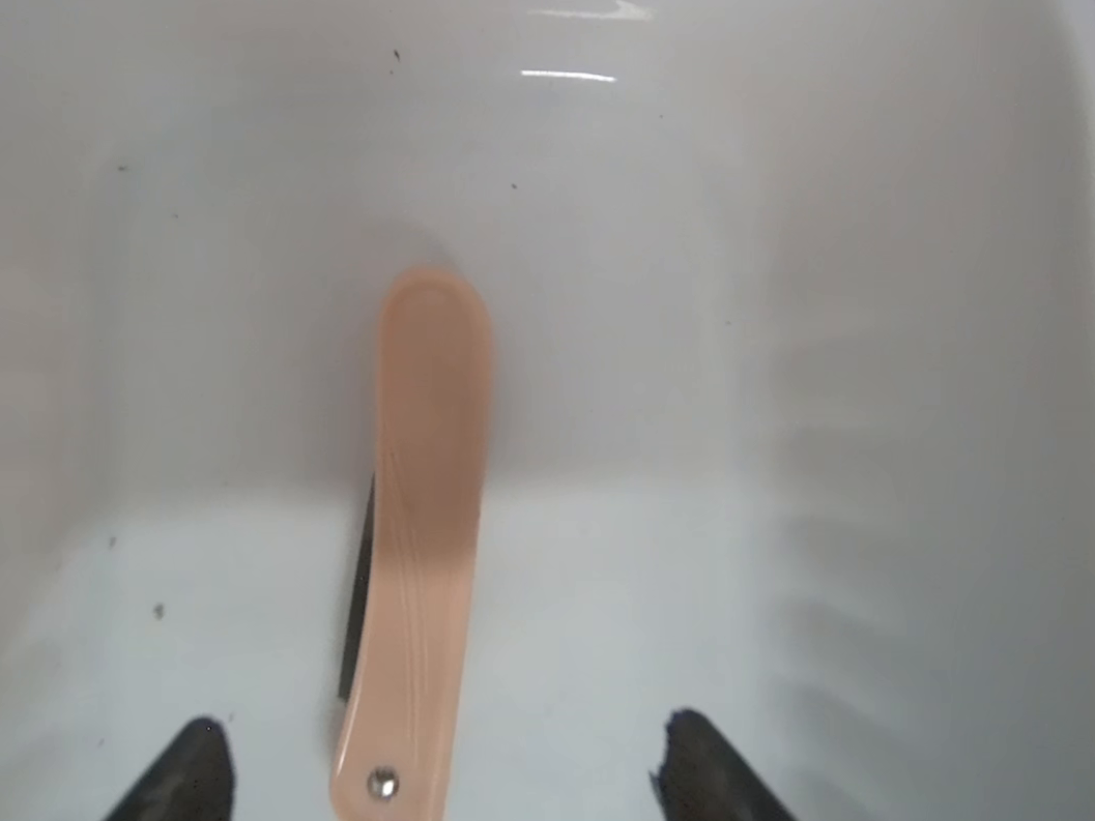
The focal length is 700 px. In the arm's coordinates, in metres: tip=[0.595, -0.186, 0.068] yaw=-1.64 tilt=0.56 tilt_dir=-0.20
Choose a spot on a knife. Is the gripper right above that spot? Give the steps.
Knife: at (419, 547)
Where the gripper would land: (434, 671)
Offset right in the picture ≈ -0.002 m
Offset up in the picture ≈ 0.020 m
Picture right, in the arm's axes = (cos(yaw), sin(yaw)) = (cos(-1.64), sin(-1.64)) = (-0.069, -0.998)
Picture up, in the arm's axes = (-sin(yaw), cos(yaw)) = (0.998, -0.069)
Move = offset right × picture right + offset up × picture up = -0.002 × (-0.069, -0.998) + 0.020 × (0.998, -0.069) = (0.020, 0.001) m
New position = tip + move = (0.595, -0.186) + (0.020, 0.001) = (0.615, -0.185) m
Length of the move = √(0.020² + 0.001²) = 0.02002 m
Lined up (within 0.02 m)? 0.02002 ≥ 0.02, so no
